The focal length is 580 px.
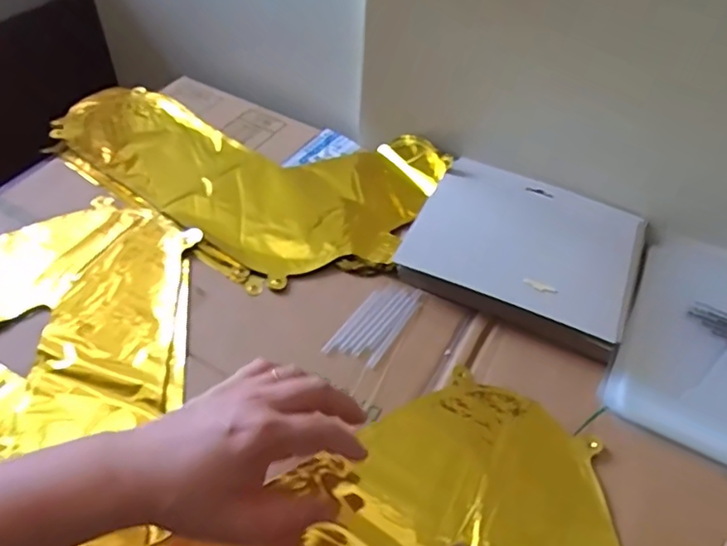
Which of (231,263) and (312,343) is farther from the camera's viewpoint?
(231,263)

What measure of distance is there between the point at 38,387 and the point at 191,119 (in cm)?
37.6

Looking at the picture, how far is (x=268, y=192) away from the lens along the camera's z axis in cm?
59.6

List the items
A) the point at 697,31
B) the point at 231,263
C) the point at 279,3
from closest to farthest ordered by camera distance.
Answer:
the point at 231,263 < the point at 697,31 < the point at 279,3

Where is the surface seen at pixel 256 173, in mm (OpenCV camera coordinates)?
(-113, -105, 617)

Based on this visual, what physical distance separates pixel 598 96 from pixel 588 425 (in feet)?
1.373

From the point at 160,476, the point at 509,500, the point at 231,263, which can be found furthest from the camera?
the point at 231,263

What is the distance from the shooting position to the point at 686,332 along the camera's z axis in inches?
20.00

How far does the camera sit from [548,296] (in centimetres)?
49.6

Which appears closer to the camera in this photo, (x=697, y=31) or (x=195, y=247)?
(x=195, y=247)

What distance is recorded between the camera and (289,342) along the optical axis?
0.483 m

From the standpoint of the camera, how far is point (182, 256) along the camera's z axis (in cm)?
53.2

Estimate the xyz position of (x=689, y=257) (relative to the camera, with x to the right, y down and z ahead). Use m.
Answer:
(0.315, -0.015, 0.565)

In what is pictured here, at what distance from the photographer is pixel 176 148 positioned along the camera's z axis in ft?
2.132

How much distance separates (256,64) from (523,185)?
31.43 inches

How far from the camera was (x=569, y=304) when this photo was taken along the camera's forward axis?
19.35 inches

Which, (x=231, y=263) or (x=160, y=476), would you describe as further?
(x=231, y=263)

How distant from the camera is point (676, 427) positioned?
0.451 m

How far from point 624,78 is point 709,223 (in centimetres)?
19.3

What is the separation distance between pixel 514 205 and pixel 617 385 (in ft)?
0.644

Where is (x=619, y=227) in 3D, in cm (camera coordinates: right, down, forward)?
(24.4, -4.3, 55.5)

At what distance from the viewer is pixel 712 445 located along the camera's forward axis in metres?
0.445

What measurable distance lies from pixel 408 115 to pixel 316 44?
2.157ft
